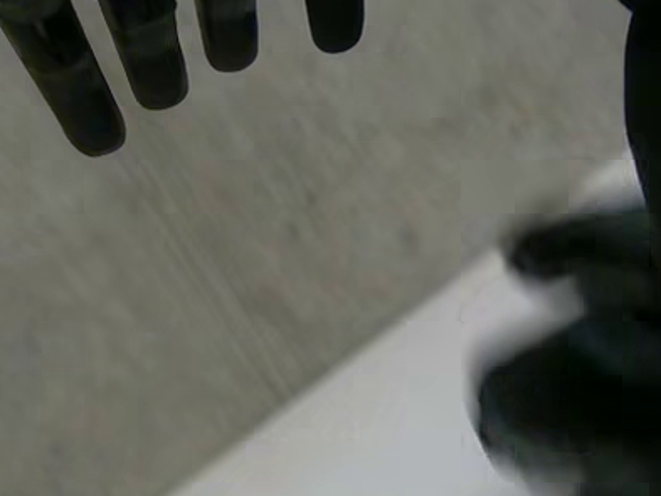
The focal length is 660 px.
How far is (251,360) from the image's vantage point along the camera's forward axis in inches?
26.49

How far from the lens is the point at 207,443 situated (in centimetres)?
65.1

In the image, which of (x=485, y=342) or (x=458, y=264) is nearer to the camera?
(x=485, y=342)

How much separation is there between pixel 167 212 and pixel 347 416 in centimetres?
26.5

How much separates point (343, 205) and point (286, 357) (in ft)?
0.570

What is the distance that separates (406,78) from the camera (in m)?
0.758

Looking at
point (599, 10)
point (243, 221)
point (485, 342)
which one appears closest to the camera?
point (485, 342)

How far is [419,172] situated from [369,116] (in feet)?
0.278

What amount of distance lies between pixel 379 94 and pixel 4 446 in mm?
515

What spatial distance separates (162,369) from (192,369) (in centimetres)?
2.9

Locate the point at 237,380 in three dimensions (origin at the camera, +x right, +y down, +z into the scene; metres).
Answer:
(-0.094, 0.136, 0.667)

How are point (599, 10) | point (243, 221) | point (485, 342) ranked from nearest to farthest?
point (485, 342)
point (243, 221)
point (599, 10)

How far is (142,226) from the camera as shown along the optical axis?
64.3cm

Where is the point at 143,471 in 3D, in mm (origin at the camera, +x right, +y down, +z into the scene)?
(-180, 216, 627)

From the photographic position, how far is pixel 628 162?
81.6cm

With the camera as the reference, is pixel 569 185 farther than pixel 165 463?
Yes

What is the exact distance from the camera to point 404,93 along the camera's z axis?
75.6cm

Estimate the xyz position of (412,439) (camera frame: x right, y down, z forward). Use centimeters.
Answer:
(5.8, 13.5, 45.5)

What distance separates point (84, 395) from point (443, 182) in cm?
44.6

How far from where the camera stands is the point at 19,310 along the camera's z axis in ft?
1.963

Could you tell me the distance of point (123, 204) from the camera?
0.638 metres

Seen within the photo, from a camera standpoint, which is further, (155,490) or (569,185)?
(569,185)

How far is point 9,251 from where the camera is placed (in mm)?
599
